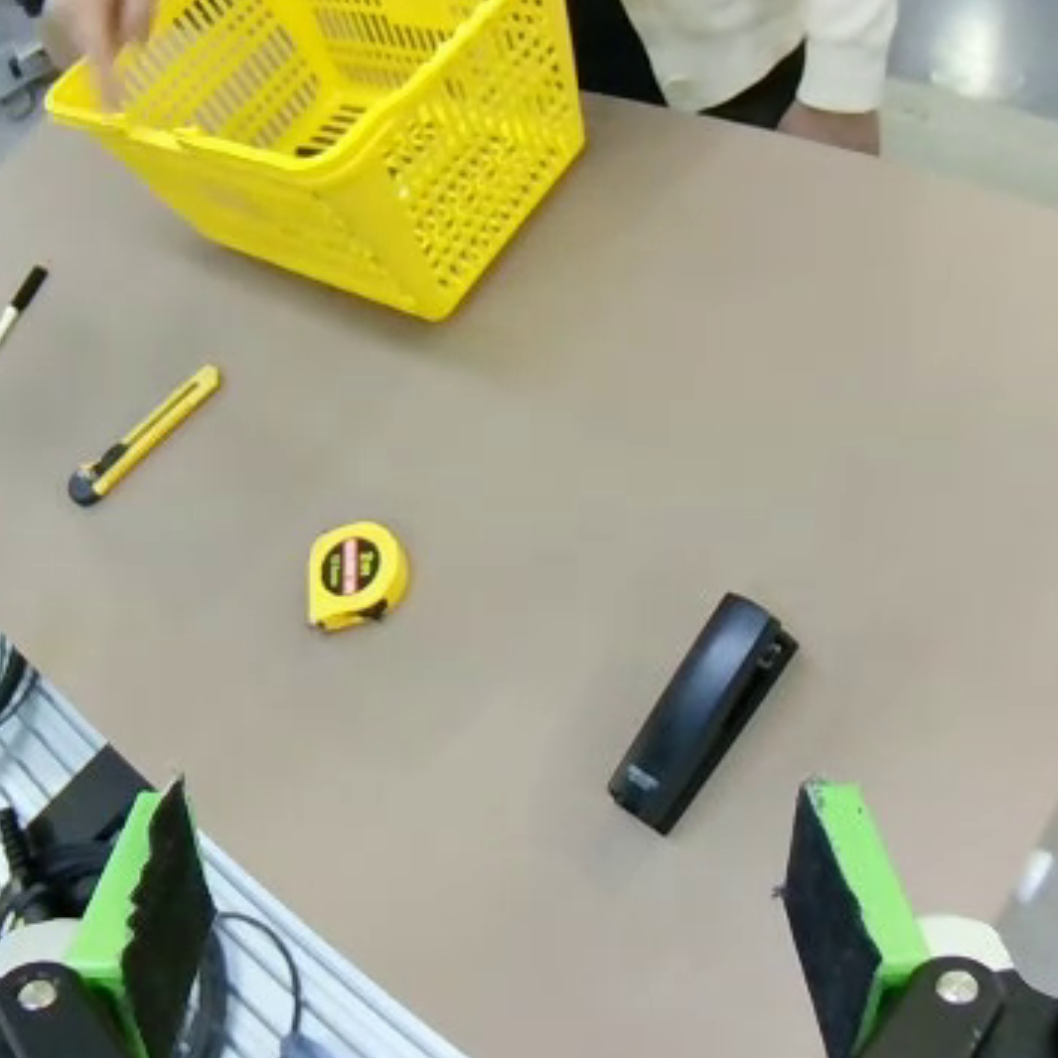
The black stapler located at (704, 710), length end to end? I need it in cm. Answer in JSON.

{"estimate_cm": 11.4}

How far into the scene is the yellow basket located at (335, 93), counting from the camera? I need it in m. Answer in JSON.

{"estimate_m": 0.910}

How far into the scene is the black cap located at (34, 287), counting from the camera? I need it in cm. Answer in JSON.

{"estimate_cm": 95.0}

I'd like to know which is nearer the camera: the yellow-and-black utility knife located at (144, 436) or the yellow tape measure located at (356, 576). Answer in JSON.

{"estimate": "yellow tape measure"}

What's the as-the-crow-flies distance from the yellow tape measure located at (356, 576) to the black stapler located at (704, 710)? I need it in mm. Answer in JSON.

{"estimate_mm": 231}

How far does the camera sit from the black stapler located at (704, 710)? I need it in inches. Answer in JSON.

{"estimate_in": 19.2}

